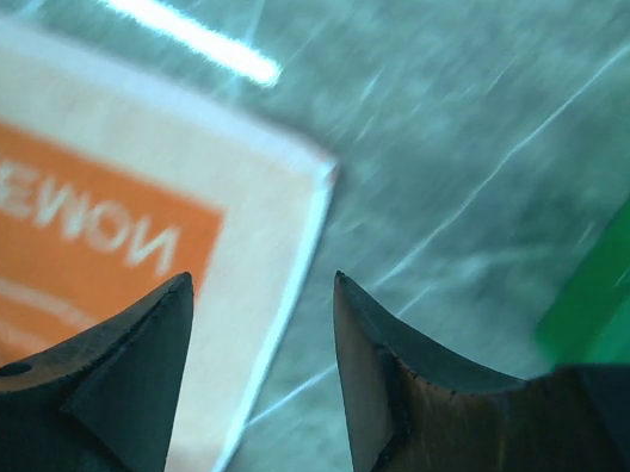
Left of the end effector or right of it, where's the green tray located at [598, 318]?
right

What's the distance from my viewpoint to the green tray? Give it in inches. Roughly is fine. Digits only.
8

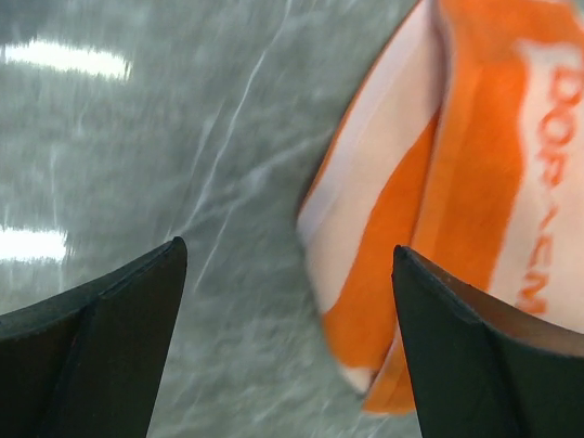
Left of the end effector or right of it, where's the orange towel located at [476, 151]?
right

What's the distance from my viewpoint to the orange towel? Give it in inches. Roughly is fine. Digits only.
10

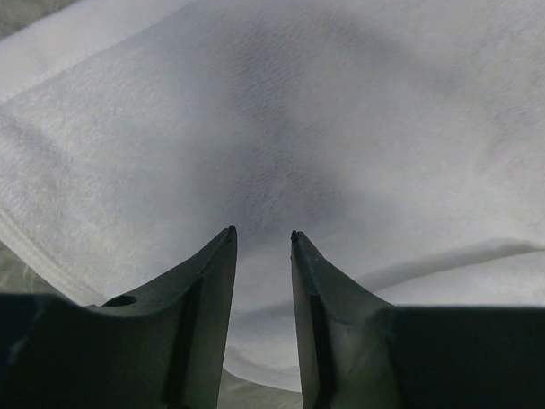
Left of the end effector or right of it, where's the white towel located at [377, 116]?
right

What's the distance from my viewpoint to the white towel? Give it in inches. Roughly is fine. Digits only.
6

